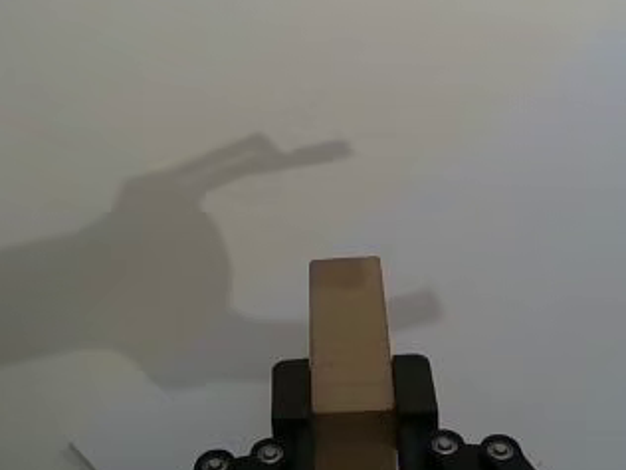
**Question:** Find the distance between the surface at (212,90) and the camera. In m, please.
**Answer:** 0.33

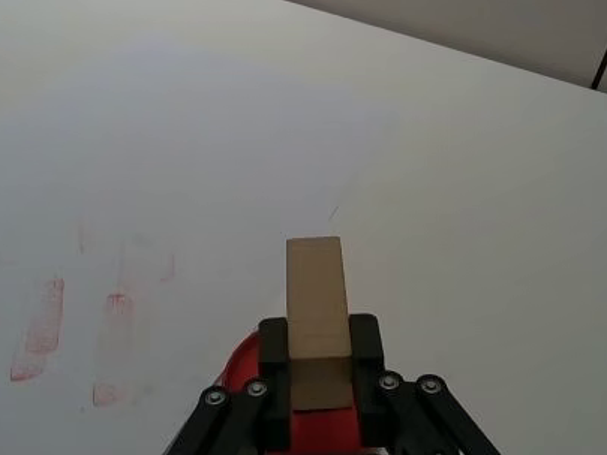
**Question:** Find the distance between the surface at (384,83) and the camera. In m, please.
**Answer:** 0.43

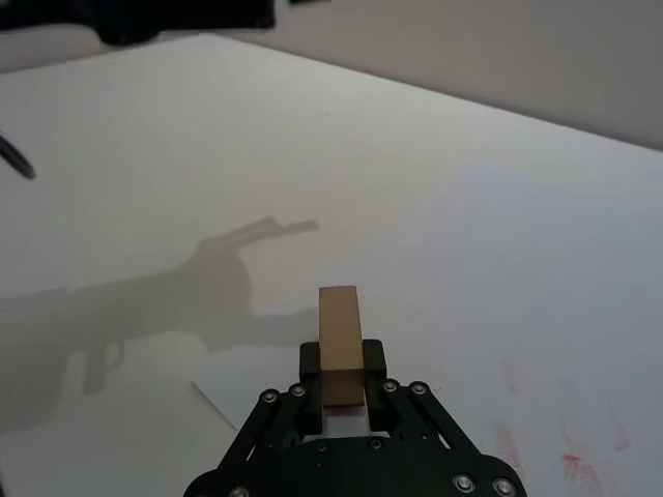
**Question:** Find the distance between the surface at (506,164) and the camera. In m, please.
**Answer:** 0.36

